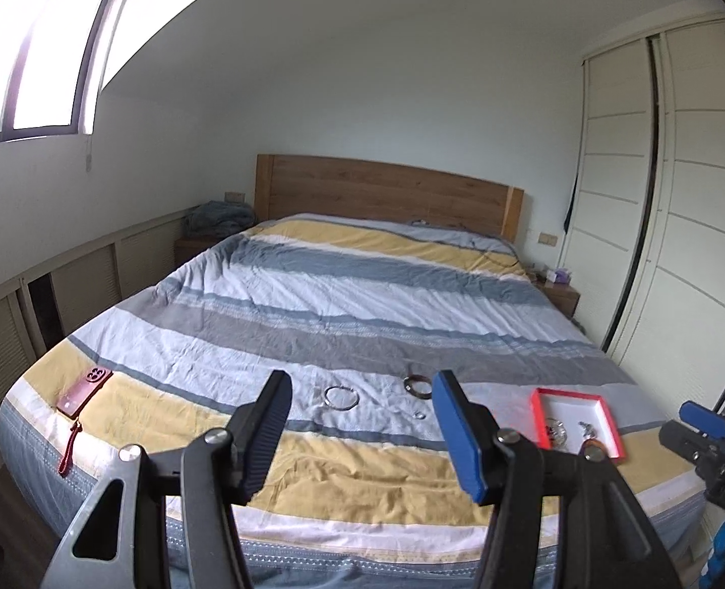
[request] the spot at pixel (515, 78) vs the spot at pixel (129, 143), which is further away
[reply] spot at pixel (515, 78)
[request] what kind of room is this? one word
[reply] Bedroom
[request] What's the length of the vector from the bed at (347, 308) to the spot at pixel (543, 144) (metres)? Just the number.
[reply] 1.95
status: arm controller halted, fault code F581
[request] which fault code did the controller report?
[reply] Fault code F581
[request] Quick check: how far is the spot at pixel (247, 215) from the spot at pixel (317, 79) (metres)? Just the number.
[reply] 1.07
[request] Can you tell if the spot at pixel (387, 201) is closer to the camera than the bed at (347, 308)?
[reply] No
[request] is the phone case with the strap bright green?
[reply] No, the phone case is dark red.
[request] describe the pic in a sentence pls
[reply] Two gripper jaws are in front of a bed with a striped cover, with a phone, some ring-shaped jewelry and an open red-edged box of jewelry lying on it.
